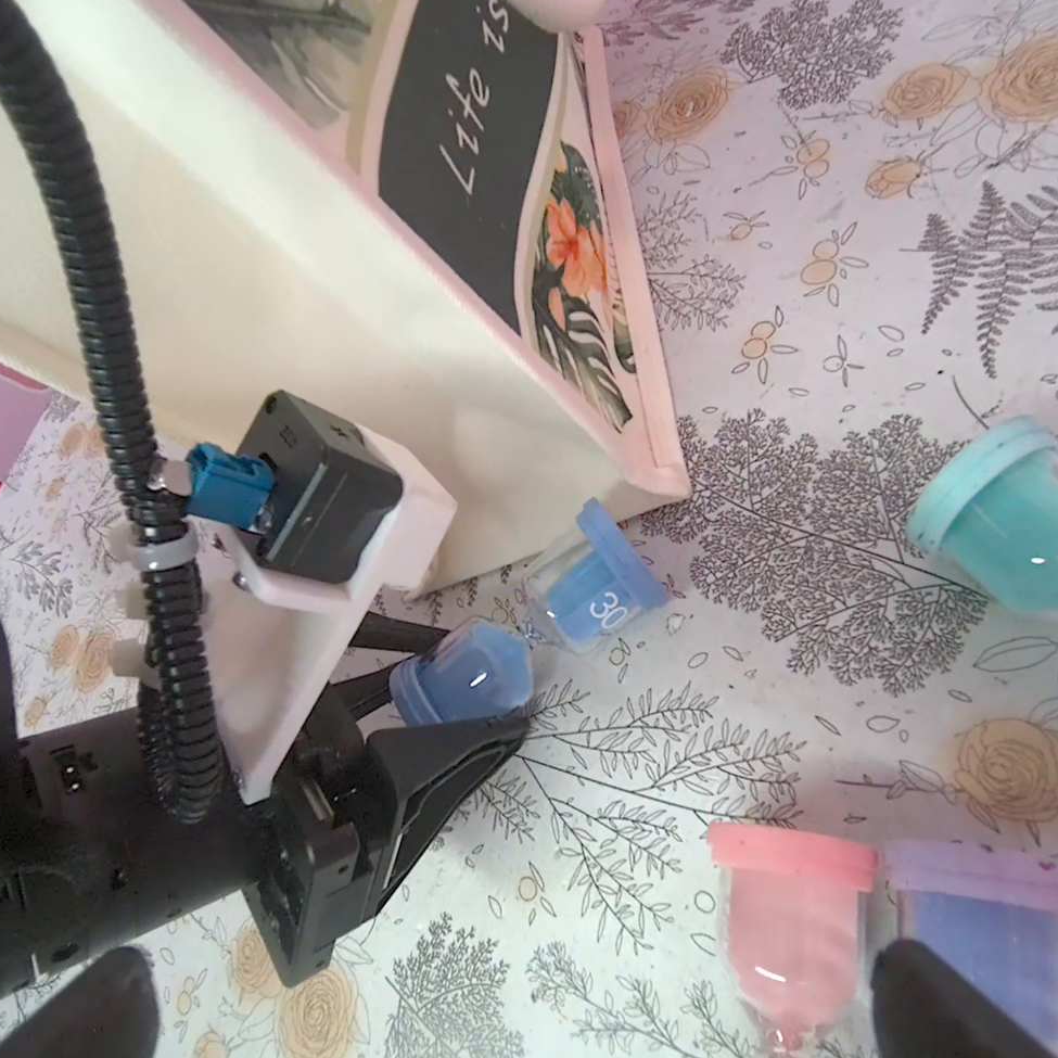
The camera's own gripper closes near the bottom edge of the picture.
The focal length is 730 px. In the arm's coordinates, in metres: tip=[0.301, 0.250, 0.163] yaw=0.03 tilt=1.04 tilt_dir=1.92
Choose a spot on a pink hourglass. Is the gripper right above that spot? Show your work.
Pink hourglass: pixel (790, 931)
Where the gripper would land: (738, 999)
Gap right in the picture ≈ 0.016 m
Gap up in the picture ≈ 0.015 m
Picture right, in the arm's axes = (cos(yaw), sin(yaw)) = (cos(0.03), sin(0.03)) = (1.000, 0.030)
Picture up, in the arm's axes = (-sin(yaw), cos(yaw)) = (-0.030, 1.000)
Move = gap right × picture right + gap up × picture up = 0.016 × (1.000, 0.030) + 0.015 × (-0.030, 1.000) = (0.016, 0.015) m
Target = tip + move = (0.301, 0.250) + (0.016, 0.015) = (0.317, 0.265) m
Distance to move = √(0.016² + 0.015²) = 0.022 m
Lined up (within 0.02 m)? 0.022 ≥ 0.02, so no
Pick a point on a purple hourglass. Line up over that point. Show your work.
Purple hourglass: pixel (989, 931)
Where the gripper would land: (738, 999)
Gap right in the picture ≈ 0.060 m
Gap up in the picture ≈ 0.012 m
Picture right, in the arm's axes = (cos(yaw), sin(yaw)) = (cos(0.03), sin(0.03)) = (1.000, 0.030)
Picture up, in the arm's axes = (-sin(yaw), cos(yaw)) = (-0.030, 1.000)
Move = gap right × picture right + gap up × picture up = 0.060 × (1.000, 0.030) + 0.012 × (-0.030, 1.000) = (0.060, 0.014) m
Target = tip + move = (0.301, 0.250) + (0.060, 0.014) = (0.361, 0.264) m
Distance to move = √(0.060² + 0.014²) = 0.062 m
Lined up already (within 0.02 m)? 0.062 ≥ 0.02, so no
